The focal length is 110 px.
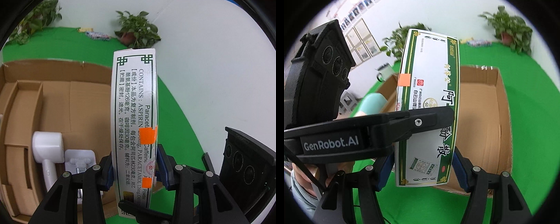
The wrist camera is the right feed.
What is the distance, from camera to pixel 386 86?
1.367ft

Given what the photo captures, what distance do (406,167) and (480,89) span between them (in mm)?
311

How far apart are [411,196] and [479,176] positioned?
0.186m

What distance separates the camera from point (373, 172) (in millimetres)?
69

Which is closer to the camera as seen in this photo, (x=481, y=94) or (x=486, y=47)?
(x=481, y=94)

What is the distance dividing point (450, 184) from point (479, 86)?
29.8cm

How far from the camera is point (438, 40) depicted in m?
0.094

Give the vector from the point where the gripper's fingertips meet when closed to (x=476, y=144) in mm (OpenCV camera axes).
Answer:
(114, 17, 74)

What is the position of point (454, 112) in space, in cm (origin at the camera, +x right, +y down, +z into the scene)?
(3.2, -0.6, 10.3)

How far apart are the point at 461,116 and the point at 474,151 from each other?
0.098 metres

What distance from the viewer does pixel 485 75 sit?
28.1 centimetres

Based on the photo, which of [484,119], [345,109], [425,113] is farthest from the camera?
[345,109]

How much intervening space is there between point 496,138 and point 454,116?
0.161 metres

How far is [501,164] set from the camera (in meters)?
0.145

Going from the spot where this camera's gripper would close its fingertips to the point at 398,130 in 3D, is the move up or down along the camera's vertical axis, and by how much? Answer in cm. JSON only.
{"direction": "up", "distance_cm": 3.0}

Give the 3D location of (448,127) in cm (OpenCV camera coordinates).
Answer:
(2.5, 0.9, 10.2)

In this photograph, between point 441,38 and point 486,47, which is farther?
point 486,47

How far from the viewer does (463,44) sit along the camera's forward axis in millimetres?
653

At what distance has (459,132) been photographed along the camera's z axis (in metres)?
0.235

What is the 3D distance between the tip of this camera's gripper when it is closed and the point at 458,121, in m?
0.155

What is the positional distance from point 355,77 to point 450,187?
2.282 meters

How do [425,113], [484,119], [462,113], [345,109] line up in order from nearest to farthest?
[425,113] → [484,119] → [462,113] → [345,109]

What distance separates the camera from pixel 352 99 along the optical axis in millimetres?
2233

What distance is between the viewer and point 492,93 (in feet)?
0.872

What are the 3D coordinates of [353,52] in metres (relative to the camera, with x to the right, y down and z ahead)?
(-1.135, -1.085, 1.184)

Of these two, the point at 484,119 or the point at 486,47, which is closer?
the point at 484,119

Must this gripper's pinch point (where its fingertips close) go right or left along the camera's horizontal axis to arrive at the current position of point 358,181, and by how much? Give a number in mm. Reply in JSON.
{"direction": "left", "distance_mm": 47}
